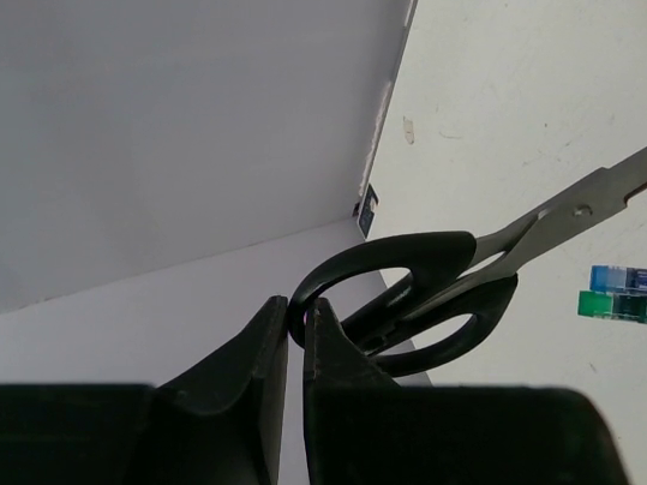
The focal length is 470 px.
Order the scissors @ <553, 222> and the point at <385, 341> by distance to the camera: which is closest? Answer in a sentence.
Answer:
For the scissors @ <553, 222> versus the point at <385, 341>, closer to the camera is the scissors @ <553, 222>.
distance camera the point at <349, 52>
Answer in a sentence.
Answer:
In camera coordinates, the point at <349, 52> has a depth of 52.8 cm.
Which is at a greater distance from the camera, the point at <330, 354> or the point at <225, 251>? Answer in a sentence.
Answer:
Comparing the point at <225, 251> and the point at <330, 354>, the more distant object is the point at <225, 251>.
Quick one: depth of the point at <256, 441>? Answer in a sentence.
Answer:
The photo places the point at <256, 441> at a depth of 7.1 cm.
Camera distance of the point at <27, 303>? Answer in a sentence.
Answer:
Looking through the camera, the point at <27, 303> is about 70.9 cm away.
